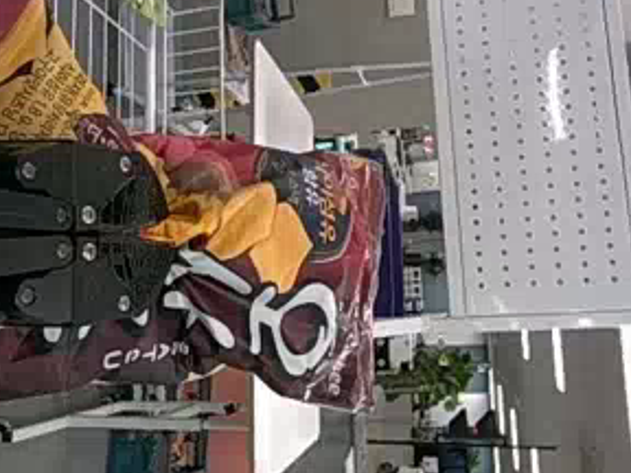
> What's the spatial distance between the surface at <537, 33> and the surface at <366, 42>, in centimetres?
196.6 centimetres.
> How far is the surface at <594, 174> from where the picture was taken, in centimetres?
45.7 centimetres.
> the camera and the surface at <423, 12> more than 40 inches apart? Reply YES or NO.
YES.
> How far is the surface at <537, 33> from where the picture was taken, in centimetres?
48.7 centimetres.
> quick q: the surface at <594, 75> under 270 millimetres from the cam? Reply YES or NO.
NO.
